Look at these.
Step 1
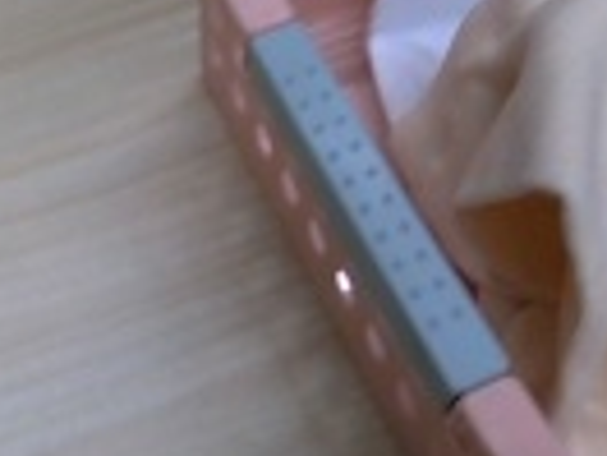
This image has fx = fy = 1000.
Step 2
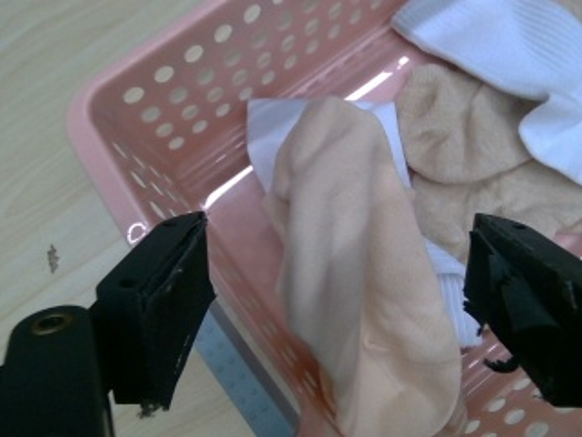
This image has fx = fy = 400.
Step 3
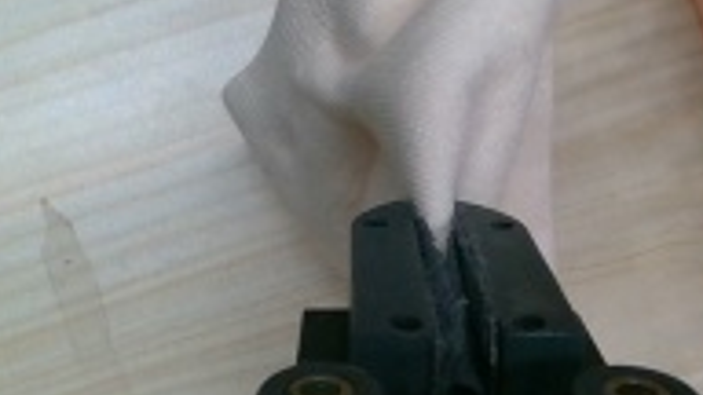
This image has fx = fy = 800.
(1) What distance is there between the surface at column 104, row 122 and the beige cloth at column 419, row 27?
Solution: 9.5 centimeters.
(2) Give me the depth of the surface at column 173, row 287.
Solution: 18.3 centimeters.
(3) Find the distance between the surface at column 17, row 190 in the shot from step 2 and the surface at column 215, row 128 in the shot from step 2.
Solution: 12.5 centimeters.
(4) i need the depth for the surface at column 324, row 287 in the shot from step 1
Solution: 25.4 centimeters.
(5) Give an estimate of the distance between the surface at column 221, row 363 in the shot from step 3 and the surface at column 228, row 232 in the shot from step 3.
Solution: 3.0 centimeters.
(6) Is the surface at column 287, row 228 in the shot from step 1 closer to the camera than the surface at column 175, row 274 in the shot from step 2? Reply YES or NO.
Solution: NO.
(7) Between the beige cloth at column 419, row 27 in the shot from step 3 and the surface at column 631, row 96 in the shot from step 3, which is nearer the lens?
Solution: The beige cloth at column 419, row 27 in the shot from step 3.
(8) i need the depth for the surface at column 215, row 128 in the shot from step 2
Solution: 21.6 centimeters.
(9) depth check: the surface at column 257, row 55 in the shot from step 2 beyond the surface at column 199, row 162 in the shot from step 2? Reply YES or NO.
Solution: NO.
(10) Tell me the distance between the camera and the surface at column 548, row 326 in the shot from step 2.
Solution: 6.9 centimeters.
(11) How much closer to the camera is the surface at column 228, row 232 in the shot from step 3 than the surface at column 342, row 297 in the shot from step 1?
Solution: 5.5 centimeters.
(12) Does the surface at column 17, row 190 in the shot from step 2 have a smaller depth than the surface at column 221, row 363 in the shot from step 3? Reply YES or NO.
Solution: NO.
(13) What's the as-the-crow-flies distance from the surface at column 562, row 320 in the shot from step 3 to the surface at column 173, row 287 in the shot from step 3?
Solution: 11.8 centimeters.
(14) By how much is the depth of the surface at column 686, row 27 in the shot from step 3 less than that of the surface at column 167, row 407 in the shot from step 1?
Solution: 4.9 centimeters.
